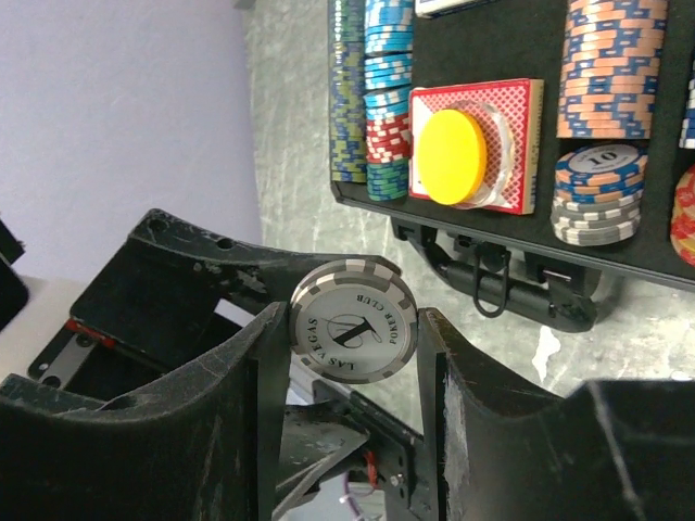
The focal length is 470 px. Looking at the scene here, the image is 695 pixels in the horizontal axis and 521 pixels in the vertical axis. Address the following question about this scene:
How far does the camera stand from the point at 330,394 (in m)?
0.57

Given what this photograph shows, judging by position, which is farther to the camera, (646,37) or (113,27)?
(113,27)

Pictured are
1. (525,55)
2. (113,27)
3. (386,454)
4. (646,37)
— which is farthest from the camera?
(113,27)

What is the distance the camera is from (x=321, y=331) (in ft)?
0.48

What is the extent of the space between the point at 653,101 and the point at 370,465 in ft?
1.45

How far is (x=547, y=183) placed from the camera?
0.730 feet

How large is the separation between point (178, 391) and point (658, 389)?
0.07 metres

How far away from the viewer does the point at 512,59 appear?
0.753 feet

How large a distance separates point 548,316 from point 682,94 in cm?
13.9

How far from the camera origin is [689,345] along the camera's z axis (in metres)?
0.22

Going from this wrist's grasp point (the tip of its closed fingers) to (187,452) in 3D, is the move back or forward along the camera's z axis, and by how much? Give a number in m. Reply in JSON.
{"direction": "back", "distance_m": 0.081}

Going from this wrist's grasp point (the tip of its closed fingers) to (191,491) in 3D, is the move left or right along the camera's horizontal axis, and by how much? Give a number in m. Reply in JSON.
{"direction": "left", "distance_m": 0.026}

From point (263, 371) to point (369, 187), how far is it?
24.1 cm

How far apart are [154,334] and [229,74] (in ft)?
1.89

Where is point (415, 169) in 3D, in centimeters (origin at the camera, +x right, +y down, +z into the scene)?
(4.3, -5.7, 29.4)

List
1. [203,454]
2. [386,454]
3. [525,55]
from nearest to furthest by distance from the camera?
1. [203,454]
2. [525,55]
3. [386,454]

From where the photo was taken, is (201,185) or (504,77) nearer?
(504,77)

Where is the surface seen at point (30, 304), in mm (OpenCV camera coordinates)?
(-133, 18, 205)

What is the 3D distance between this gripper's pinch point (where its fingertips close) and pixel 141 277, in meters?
0.12

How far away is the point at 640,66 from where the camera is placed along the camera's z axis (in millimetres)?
171

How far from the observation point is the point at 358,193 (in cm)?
37.6

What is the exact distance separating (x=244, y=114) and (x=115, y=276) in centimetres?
54.6

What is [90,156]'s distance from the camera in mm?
617

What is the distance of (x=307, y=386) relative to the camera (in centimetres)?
63.6

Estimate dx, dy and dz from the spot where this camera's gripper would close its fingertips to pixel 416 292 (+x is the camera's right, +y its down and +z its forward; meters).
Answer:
(0.057, 0.010, 0.262)

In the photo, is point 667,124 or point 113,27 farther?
point 113,27

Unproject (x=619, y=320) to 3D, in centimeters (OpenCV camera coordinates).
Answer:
(15.2, 3.4, 25.4)
